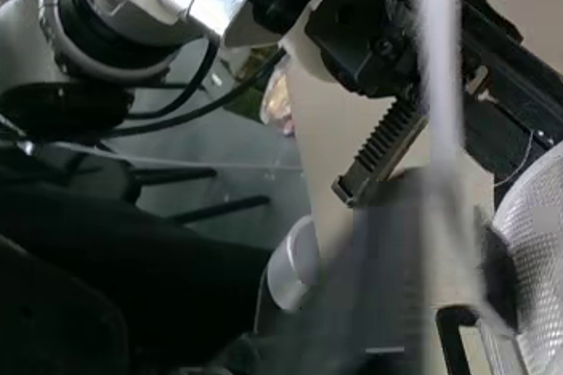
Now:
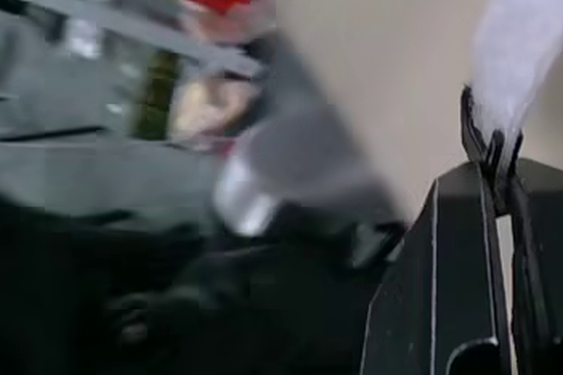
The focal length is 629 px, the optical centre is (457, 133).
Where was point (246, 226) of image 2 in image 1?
[287, 299]
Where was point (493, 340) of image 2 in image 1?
on the gripper
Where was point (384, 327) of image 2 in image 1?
on the gripper
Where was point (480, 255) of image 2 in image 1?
on the gripper
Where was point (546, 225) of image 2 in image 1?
on the gripper
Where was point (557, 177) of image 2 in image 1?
on the gripper
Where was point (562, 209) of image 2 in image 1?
on the gripper
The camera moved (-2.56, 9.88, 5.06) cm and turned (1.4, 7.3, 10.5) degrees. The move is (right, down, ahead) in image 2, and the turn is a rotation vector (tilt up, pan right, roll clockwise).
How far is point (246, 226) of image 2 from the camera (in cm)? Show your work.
In image 1: (287, 299)
Lens distortion: small
Corrected for the turn = (287, 299) rotated by (-1.4, -7.3, -10.5) degrees = (233, 360)
Disparity in y = 360 − 226 = 134 px
Pixels from centre = 360 − 133 = 227 px
Depth = (focal length × move down − pixels from centre × move ahead) / disparity = (629 × 9.88 − 227 × 5.06) / 134 = (6214.52 − 1148.62) / 134 = 5065.9 / 134 = 37.8 cm
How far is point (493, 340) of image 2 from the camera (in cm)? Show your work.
In image 1: it moves with the camera, so can't triangulate
Estimated depth ≈ 6.2 cm
